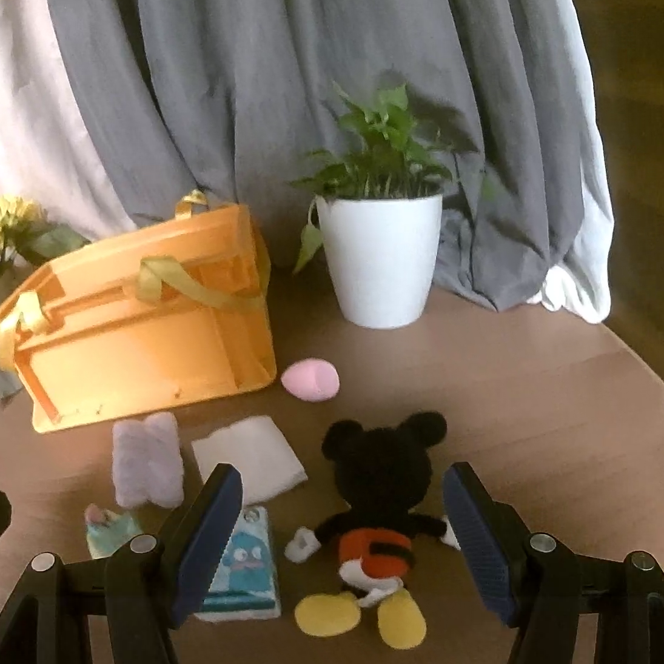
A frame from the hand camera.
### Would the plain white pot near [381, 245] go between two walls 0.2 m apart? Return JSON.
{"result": true}

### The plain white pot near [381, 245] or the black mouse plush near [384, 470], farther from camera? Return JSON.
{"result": "plain white pot"}

